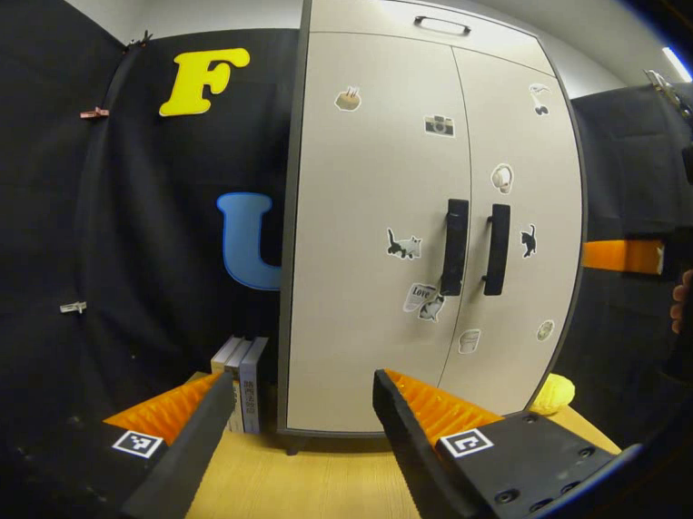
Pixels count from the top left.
Is the distance from the camera to the spot at pixel (159,325) greater than the distance to the spot at pixel (430,84)? Return a boolean.

True

By how much does the camera's distance to the spot at pixel (247,359) exceed its distance to the spot at pixel (376,227)? Use a full sentence.

The spot at pixel (247,359) is farther from the camera than the spot at pixel (376,227) by 143 millimetres.

Is the spot at pixel (531,237) less than 200 millimetres out from the lens? Return a boolean.

False

How far is the spot at pixel (531,237) to the spot at pixel (373,268)? Use a full sentence.

Taking depth into account, the spot at pixel (531,237) and the spot at pixel (373,268) are 273 millimetres apart.

What's the depth to the spot at pixel (443,136)? Use a full sentence.

The distance between the lens and the spot at pixel (443,136) is 383 millimetres.

